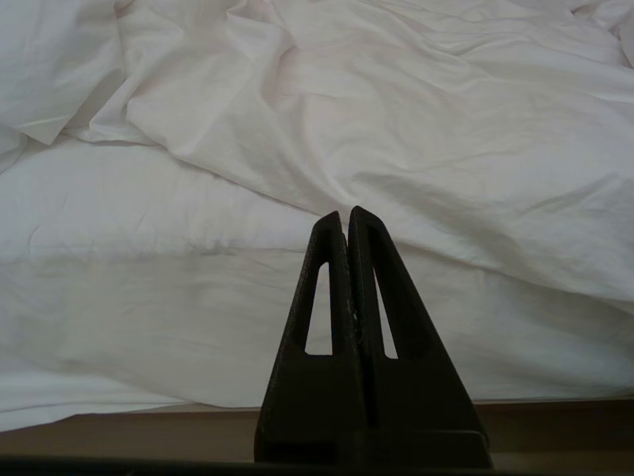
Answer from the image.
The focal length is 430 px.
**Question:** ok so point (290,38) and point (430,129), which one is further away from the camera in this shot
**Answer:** point (290,38)

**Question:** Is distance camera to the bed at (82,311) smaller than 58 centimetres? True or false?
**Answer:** true

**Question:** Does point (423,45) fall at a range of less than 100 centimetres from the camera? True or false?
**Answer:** true

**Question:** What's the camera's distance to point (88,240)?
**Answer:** 40.2 centimetres

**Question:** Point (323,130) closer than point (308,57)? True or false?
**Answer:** true

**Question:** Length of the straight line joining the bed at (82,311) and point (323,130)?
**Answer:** 30.5 centimetres

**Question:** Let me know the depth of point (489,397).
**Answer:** 48.9 centimetres

